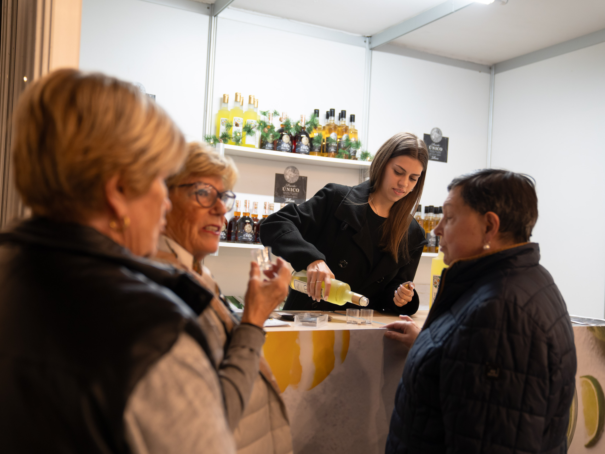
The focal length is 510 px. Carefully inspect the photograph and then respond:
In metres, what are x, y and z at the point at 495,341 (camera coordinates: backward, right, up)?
(-1.05, 0.40, -0.24)

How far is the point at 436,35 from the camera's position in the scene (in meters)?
3.71

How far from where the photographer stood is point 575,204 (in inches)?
140

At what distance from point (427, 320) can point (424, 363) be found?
0.17 meters

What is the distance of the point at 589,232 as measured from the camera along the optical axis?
3436 millimetres

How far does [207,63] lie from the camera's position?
132 inches

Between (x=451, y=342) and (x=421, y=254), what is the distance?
1324mm

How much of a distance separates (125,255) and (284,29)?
127 inches

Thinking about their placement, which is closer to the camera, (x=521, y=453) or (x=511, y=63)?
(x=521, y=453)

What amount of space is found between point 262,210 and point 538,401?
260 centimetres

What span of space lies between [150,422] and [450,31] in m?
3.67

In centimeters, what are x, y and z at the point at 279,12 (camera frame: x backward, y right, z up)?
(-344, -15, 143)

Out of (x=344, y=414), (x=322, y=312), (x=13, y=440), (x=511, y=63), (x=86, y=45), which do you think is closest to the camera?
(x=13, y=440)

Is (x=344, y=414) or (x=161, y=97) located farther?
(x=161, y=97)

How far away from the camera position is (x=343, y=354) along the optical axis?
147 centimetres

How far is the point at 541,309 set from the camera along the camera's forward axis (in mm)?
1081

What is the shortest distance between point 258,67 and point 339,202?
65.7 inches

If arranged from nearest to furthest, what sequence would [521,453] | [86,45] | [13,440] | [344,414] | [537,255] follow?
[13,440], [521,453], [537,255], [344,414], [86,45]

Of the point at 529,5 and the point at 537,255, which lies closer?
the point at 537,255

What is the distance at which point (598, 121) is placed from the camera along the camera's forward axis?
11.2 ft

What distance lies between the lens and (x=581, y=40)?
3.54 meters

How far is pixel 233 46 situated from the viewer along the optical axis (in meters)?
3.40

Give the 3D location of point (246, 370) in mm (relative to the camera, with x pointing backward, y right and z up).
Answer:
(-863, -94, -241)
